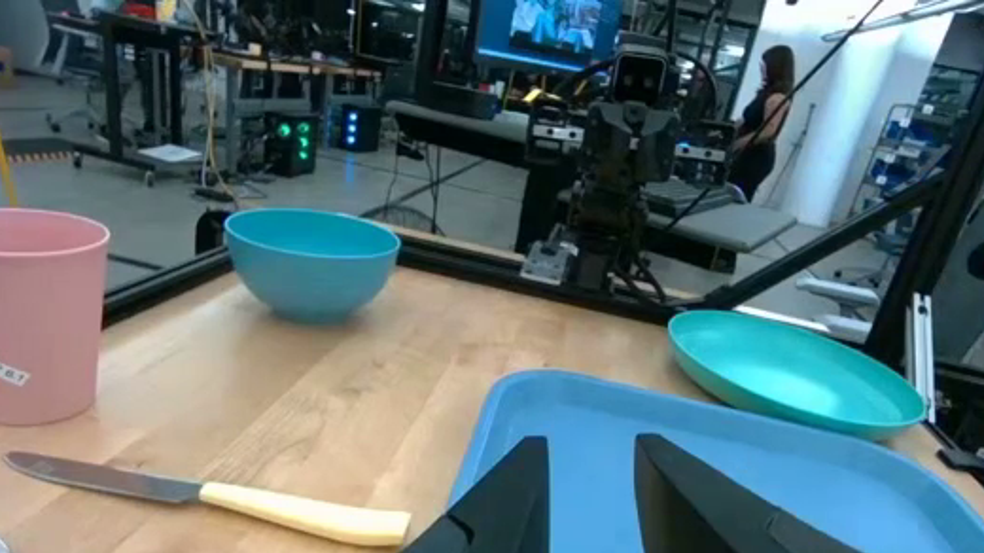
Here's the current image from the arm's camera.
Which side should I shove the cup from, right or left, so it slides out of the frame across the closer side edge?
right
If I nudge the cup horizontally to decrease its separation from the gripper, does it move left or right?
right
